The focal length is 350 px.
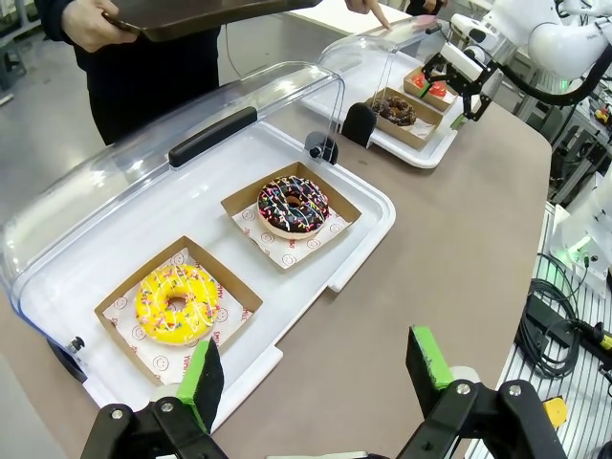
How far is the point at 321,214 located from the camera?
44.6 centimetres

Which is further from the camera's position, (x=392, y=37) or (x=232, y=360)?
(x=392, y=37)

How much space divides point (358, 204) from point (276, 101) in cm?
22.0

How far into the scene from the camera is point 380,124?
2.051 feet

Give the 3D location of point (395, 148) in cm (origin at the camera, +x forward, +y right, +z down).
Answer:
(57.6, 15.7, -14.9)

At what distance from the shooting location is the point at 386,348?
0.394 meters

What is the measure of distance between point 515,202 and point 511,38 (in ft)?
1.042

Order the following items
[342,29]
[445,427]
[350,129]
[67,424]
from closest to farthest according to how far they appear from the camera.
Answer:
[445,427]
[67,424]
[350,129]
[342,29]

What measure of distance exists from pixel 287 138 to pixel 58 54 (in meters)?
3.386

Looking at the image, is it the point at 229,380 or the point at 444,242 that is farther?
the point at 444,242

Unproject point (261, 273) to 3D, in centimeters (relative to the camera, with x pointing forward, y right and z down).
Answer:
(41.8, -5.3, 4.8)

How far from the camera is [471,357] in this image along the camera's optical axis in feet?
1.312

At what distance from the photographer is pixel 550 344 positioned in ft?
1.899

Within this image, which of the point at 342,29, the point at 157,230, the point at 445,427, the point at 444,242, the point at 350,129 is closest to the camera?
the point at 445,427

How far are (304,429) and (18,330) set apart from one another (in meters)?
0.372

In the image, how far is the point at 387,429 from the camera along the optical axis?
1.100 feet

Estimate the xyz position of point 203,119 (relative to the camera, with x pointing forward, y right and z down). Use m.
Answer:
(0.292, -0.092, -0.104)

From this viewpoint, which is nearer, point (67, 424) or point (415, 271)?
point (67, 424)

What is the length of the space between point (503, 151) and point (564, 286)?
0.371 metres

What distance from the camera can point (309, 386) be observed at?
35.4cm

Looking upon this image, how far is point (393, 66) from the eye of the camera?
2.738ft

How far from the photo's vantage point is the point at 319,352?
0.379 m

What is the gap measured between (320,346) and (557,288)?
64.8cm
